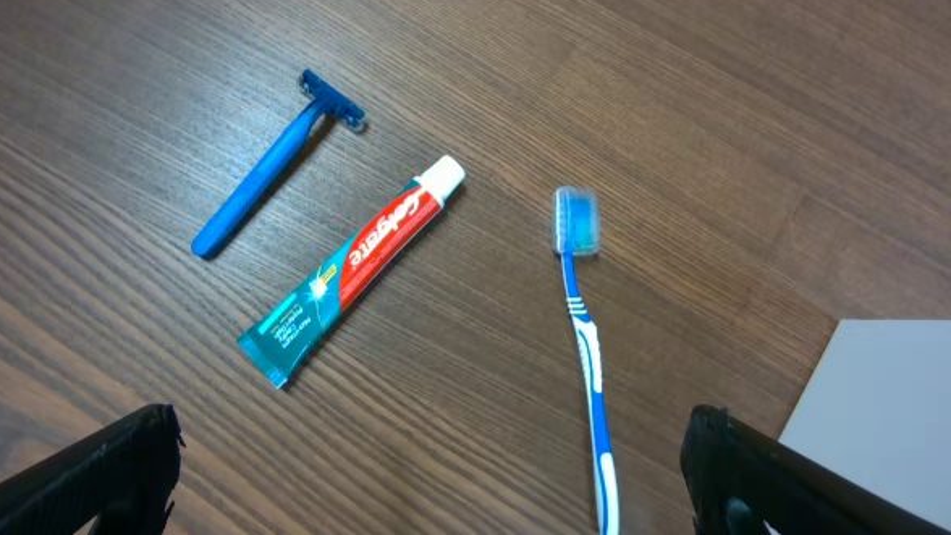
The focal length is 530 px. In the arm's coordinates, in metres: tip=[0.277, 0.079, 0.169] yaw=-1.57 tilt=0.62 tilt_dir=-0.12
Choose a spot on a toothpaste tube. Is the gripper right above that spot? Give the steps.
Toothpaste tube: at (277, 341)
Spot straight below the gripper: (401, 366)
Offset right in the picture ≈ -0.062 m
Offset up in the picture ≈ 0.012 m
Picture right, in the arm's axes = (cos(yaw), sin(yaw)) = (cos(-1.57), sin(-1.57)) = (0.001, -1.000)
Picture up, in the arm's axes = (-sin(yaw), cos(yaw)) = (1.000, 0.001)
Move = offset right × picture right + offset up × picture up = -0.062 × (0.001, -1.000) + 0.012 × (1.000, 0.001) = (0.012, 0.062) m
Goal = tip + move = (0.277, 0.079) + (0.012, 0.062) = (0.289, 0.141) m
Length of the move = √(0.012² + 0.062²) = 0.063 m
Lined up (within 0.02 m)? 0.063 ≥ 0.02, so no
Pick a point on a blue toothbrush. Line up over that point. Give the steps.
Blue toothbrush: at (574, 201)
Spot straight below the gripper: (401, 366)
Offset right in the picture ≈ 0.091 m
Offset up in the picture ≈ 0.088 m
Picture right, in the arm's axes = (cos(yaw), sin(yaw)) = (cos(-1.57), sin(-1.57)) = (0.001, -1.000)
Picture up, in the arm's axes = (-sin(yaw), cos(yaw)) = (1.000, 0.001)
Move = offset right × picture right + offset up × picture up = 0.091 × (0.001, -1.000) + 0.088 × (1.000, 0.001) = (0.088, -0.091) m
Goal = tip + move = (0.277, 0.079) + (0.088, -0.091) = (0.365, -0.012) m
Length of the move = √(0.088² + (-0.091)²) = 0.127 m
Lined up already (within 0.02 m)? 0.127 ≥ 0.02, so no
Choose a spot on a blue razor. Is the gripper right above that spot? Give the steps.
Blue razor: at (330, 104)
Spot straight below the gripper: (401, 366)
Offset right in the picture ≈ -0.041 m
Offset up in the picture ≈ 0.137 m
Picture right, in the arm's axes = (cos(yaw), sin(yaw)) = (cos(-1.57), sin(-1.57)) = (0.001, -1.000)
Picture up, in the arm's axes = (-sin(yaw), cos(yaw)) = (1.000, 0.001)
Move = offset right × picture right + offset up × picture up = -0.041 × (0.001, -1.000) + 0.137 × (1.000, 0.001) = (0.137, 0.041) m
Goal = tip + move = (0.277, 0.079) + (0.137, 0.041) = (0.414, 0.120) m
Length of the move = √(0.137² + 0.041²) = 0.143 m
Lined up (within 0.02 m)? 0.143 ≥ 0.02, so no
